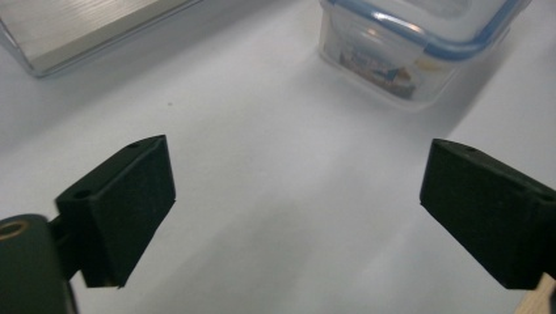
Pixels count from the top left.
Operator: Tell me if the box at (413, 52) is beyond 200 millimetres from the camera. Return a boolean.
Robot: false
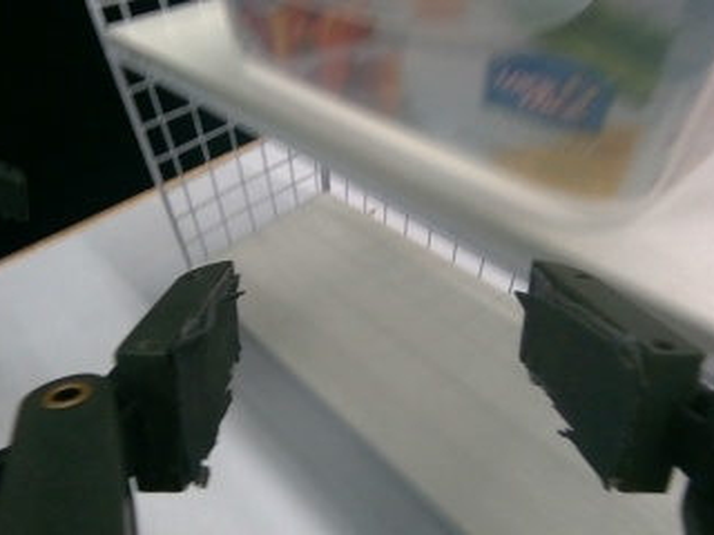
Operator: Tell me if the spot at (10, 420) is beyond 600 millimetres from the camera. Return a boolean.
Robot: false
